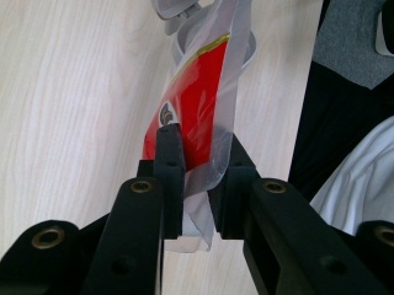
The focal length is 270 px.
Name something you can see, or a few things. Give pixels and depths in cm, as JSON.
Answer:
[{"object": "pouch", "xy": [193, 105], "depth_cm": 10.1}]

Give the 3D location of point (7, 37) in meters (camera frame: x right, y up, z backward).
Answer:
(-0.265, 0.155, -0.351)

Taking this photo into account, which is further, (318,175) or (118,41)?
(318,175)

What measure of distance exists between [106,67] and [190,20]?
0.151 meters

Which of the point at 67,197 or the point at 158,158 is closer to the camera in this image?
the point at 158,158

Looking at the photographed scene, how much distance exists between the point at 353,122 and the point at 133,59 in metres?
0.366

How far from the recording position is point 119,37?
36.7cm

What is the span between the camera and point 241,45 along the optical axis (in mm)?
93

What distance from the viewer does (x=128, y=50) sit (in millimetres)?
366

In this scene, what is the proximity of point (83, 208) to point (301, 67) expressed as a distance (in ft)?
1.172

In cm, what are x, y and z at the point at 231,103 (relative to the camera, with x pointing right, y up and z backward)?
(1.1, 1.5, -9.2)

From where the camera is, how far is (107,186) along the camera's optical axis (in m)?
0.347

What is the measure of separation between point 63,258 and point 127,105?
0.325 meters

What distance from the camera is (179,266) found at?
1.136 ft

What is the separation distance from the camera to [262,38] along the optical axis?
38.7cm

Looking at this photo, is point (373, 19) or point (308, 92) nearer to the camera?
point (308, 92)

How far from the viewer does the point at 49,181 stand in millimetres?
339

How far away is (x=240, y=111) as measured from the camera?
0.374 metres
